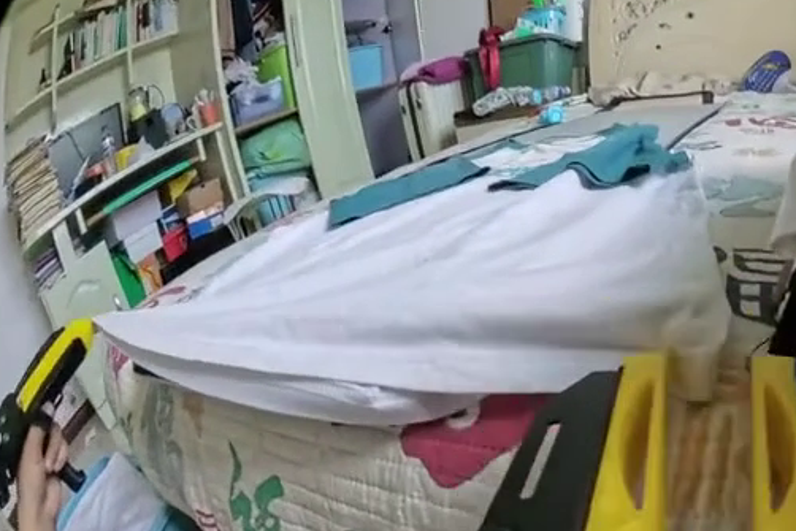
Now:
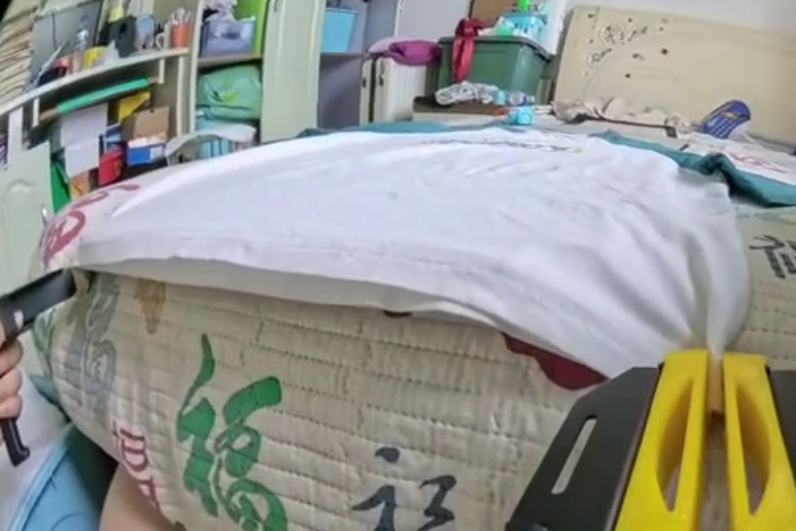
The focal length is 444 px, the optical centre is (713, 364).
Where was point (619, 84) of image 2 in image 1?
[651, 58]
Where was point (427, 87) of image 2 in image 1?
[464, 101]
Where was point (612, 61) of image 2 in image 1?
[640, 35]
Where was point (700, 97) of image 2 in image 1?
[736, 54]
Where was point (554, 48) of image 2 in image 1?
[579, 35]
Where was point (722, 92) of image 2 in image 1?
[758, 45]
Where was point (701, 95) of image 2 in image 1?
[737, 52]
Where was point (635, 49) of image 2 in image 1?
[660, 20]
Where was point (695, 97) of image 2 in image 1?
[731, 55]
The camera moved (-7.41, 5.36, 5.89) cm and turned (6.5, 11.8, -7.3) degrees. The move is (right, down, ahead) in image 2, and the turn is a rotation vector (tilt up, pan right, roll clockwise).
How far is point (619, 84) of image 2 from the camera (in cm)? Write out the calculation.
Same point in image 1: (651, 58)
Lens distortion: too large to triangulate
Depth ≈ 260.3 cm
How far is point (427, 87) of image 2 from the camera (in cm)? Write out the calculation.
Same point in image 1: (464, 101)
Lens distortion: too large to triangulate
Depth ≈ 237.3 cm
